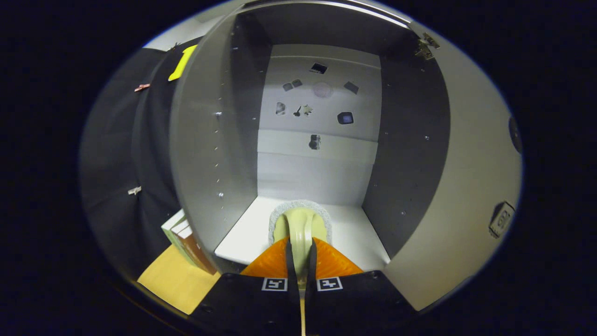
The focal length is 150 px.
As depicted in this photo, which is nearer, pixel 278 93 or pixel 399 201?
pixel 399 201

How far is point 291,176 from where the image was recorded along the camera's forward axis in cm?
45.6

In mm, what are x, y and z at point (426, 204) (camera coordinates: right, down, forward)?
(187, 52, 170)

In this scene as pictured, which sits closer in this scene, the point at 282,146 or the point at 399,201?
the point at 399,201

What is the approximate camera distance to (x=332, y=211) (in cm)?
42.9

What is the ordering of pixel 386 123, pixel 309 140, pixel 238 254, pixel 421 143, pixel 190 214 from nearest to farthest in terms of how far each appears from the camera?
pixel 190 214 < pixel 421 143 < pixel 238 254 < pixel 386 123 < pixel 309 140

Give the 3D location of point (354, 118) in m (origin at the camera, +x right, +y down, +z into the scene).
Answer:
(0.144, -0.174, 0.377)

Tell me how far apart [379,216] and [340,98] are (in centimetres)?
36.9

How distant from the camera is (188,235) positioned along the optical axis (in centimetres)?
29.5

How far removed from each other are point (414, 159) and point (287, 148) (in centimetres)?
32.5

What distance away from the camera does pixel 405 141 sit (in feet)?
0.81

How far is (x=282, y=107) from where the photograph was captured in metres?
0.39

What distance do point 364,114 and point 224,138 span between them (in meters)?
0.35

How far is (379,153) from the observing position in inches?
14.76

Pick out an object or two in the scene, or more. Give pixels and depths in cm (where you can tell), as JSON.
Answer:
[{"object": "yellow-tan tabletop", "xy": [172, 280]}, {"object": "scrubbing brush", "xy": [301, 226]}, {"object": "open door", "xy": [471, 186]}, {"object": "hinge", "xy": [427, 47]}, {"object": "cabinet", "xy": [321, 140], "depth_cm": 40.8}]

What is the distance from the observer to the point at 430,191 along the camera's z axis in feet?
0.54

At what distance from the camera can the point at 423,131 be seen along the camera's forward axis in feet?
0.61

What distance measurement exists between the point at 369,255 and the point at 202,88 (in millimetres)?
444
